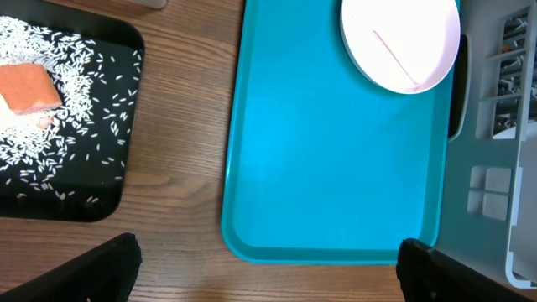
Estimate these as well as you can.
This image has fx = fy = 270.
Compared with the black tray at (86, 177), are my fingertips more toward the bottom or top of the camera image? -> Bottom.
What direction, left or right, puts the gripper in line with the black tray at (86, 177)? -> Left.
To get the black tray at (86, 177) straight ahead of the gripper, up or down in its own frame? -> Down.
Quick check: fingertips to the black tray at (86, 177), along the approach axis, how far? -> 16.2 centimeters.
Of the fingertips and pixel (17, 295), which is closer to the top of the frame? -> The fingertips.
